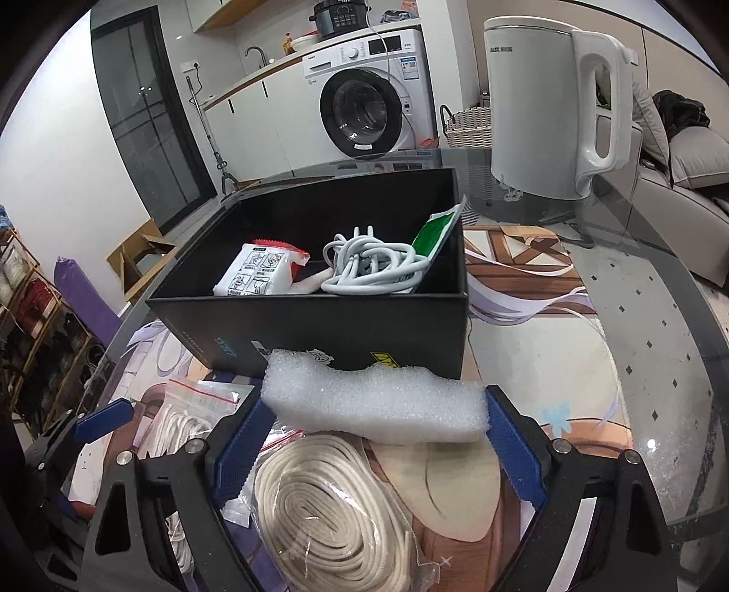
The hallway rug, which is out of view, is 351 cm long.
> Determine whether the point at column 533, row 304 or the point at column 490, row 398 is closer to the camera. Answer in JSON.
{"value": "point at column 490, row 398"}
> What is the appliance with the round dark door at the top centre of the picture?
It is a white front-loading washing machine.
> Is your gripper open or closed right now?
Your gripper is partly open, with its jaws held apart by a piece of white foam between them.
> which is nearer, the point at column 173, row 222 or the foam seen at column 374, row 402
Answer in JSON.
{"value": "foam seen at column 374, row 402"}
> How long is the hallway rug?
The hallway rug is 351 cm long.
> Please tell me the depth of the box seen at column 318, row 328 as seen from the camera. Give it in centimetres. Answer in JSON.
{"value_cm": 10.6}
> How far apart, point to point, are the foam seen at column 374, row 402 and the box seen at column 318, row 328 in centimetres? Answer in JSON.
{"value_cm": 3.5}
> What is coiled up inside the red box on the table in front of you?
A white cable, but the box is black.
